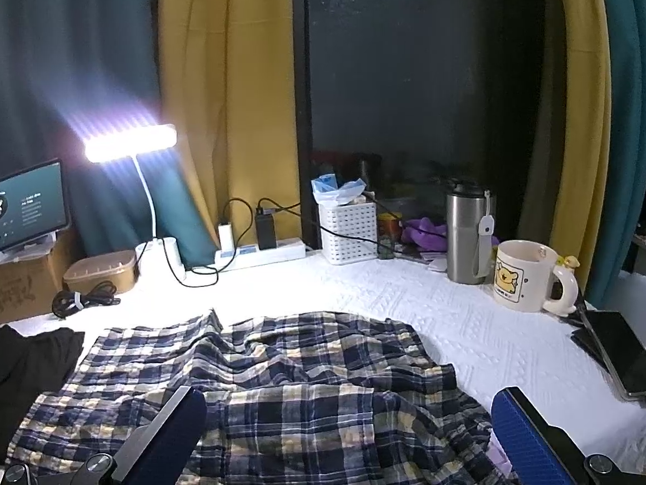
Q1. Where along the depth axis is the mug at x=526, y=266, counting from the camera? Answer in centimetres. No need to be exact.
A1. ~44 cm

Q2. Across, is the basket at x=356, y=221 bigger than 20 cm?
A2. no

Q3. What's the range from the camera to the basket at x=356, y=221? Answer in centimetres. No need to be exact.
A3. ~63 cm

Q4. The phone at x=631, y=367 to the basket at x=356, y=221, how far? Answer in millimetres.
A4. ~515 mm

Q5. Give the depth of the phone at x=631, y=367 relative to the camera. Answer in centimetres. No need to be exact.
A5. ~31 cm

